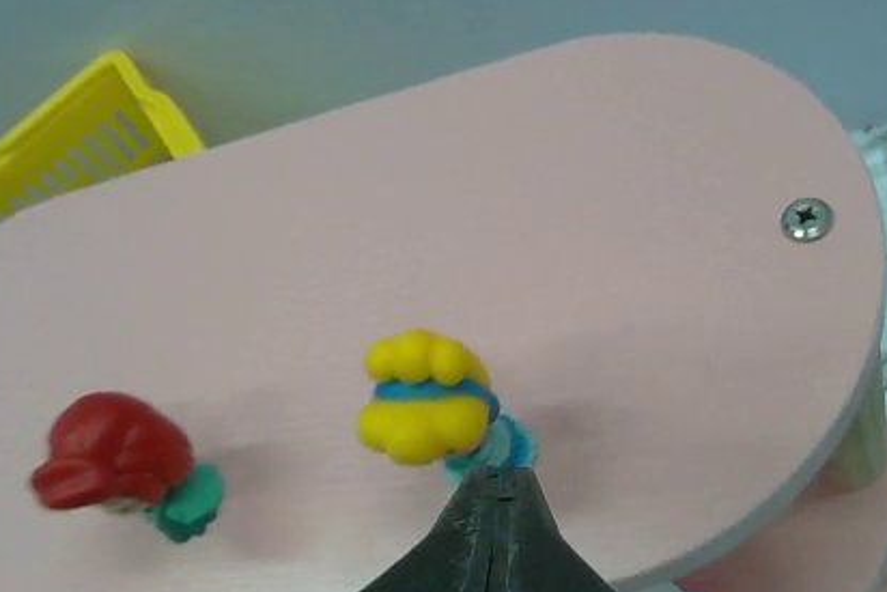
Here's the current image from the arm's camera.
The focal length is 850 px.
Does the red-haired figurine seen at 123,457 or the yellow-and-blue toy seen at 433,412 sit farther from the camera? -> The red-haired figurine.
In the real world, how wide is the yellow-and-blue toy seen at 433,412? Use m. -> About 0.024 metres.
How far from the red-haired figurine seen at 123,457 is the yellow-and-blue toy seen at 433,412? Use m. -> About 0.094 metres.
